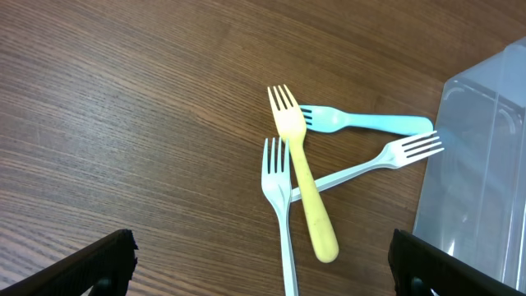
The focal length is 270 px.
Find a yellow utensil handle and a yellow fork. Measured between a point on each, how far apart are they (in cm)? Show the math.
Yellow utensil handle: pixel (324, 241), depth ≈ 22.6 cm
Yellow fork: pixel (289, 118), depth ≈ 23.0 cm
Difference in the image plane ≈ 10.8 cm
Depth difference = 23.0 - 22.6 = 0.4 cm
Distance = sqrt(difference in the image plane^2 + depth difference^2) = sqrt(10.8^2 + 0.4^2) = 10.8 cm
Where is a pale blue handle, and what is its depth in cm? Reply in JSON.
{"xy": [403, 124], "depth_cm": 26.8}
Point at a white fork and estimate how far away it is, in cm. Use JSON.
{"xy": [397, 155], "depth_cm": 26.3}
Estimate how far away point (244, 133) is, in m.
0.24
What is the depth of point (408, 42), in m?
0.30
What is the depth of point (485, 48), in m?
0.33
